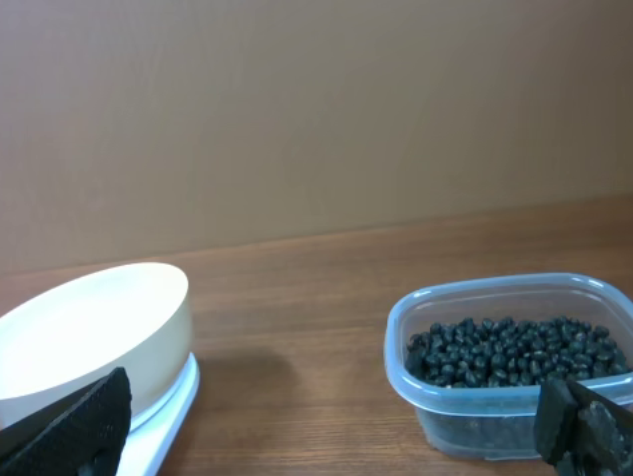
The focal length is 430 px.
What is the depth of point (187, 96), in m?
0.58
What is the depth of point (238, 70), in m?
0.56
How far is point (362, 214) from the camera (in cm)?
63.2
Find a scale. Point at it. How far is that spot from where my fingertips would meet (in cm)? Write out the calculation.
Where the fingertips would meet: pixel (339, 398), depth: about 9.5 cm
Scale: pixel (155, 425), depth: about 32.6 cm
Ahead = object depth - fingertip depth = 32.6 - 9.5 = 23.1 cm
Right of the fingertips: about -14.0 cm
Down from the fingertips: about 10.6 cm
Total distance = sqrt(ahead^2 + right^2 + down^2) = sqrt(23.1^2 + (-14.0)^2 + 10.6^2) = 29.0 cm
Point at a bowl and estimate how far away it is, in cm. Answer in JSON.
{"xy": [108, 321], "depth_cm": 40.7}
